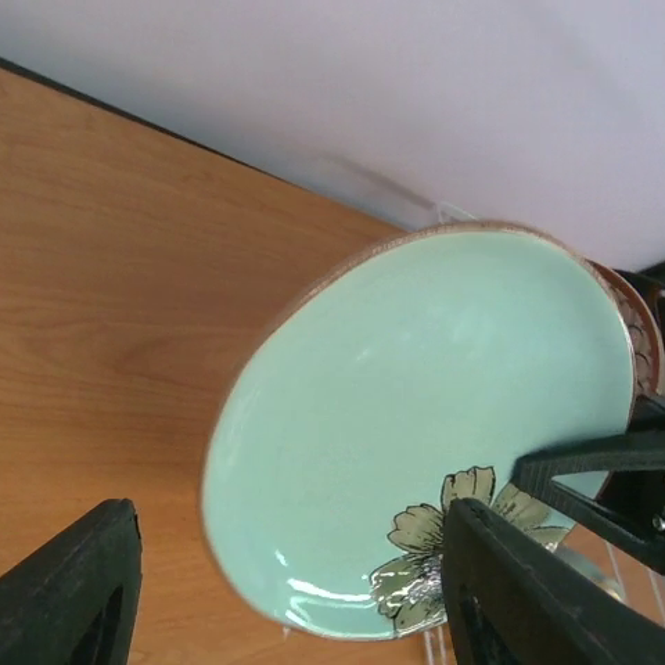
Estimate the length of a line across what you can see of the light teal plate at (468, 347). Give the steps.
Actual size ~ 18.6 cm
Opposite edges: (219, 564), (610, 298)
Size in pixels = sqrt((610 - 219)**2 + (564 - 298)**2) = 473 px
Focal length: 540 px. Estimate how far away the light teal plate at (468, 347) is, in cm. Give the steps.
Depth = focal length * actual size / size in pixels = 540 * 18.6 / 473 = 21.2 cm
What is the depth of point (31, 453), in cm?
29.3
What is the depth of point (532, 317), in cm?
21.5
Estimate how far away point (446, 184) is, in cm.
59.9
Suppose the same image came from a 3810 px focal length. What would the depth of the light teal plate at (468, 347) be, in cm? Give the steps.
Depth = focal length * actual size / size in pixels = 3810 * 18.6 / 473 = 149.8 cm
